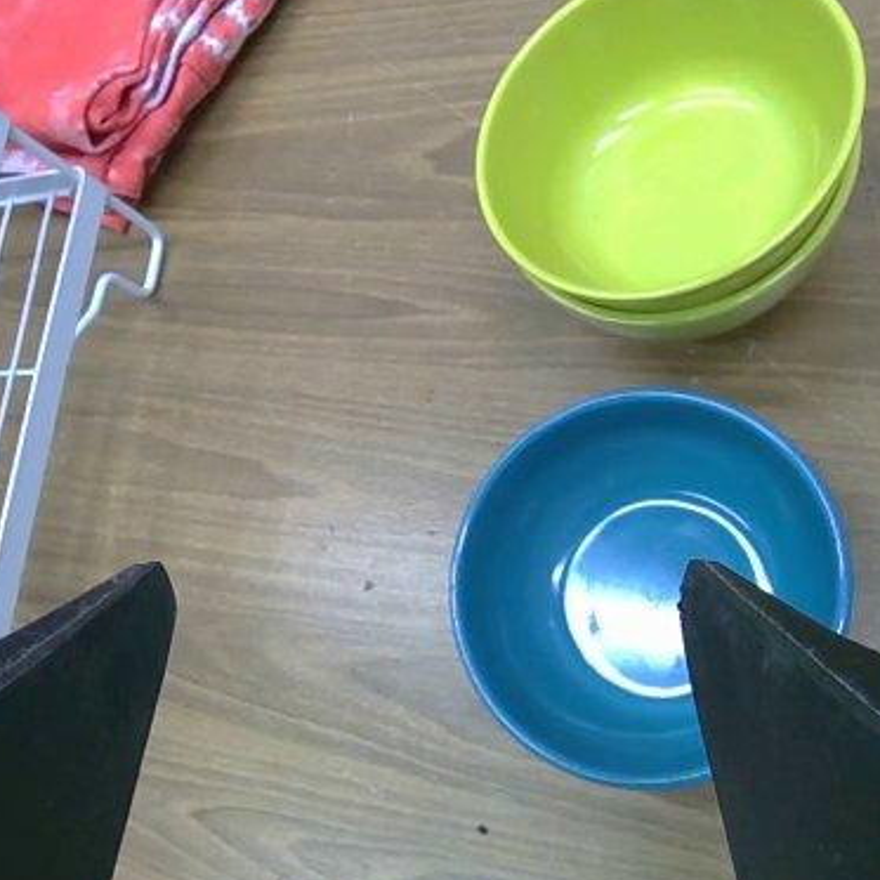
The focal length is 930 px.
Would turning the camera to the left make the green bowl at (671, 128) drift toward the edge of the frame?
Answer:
Yes
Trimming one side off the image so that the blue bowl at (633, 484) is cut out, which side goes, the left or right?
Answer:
Right
